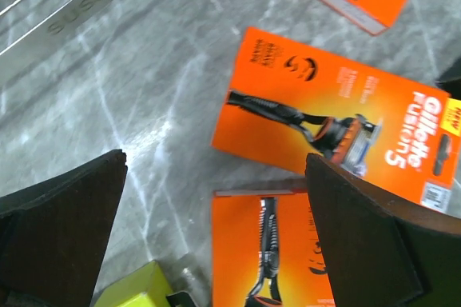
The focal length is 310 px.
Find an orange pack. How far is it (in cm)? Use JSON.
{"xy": [300, 100], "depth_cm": 24.6}
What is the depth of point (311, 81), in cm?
24.8
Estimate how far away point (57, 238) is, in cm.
9.0
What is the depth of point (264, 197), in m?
0.240
